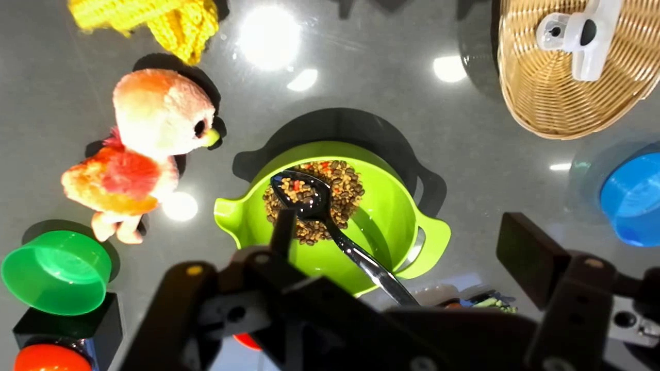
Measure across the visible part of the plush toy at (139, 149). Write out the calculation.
True size ≈ 16.7 cm
Edge pixels: (94, 210), (191, 80)
Size in pixels = √((191 − 94)² + (210 − 80)²) = 162 px
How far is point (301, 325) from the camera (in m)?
0.092
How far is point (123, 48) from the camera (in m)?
0.368
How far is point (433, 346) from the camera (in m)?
0.078
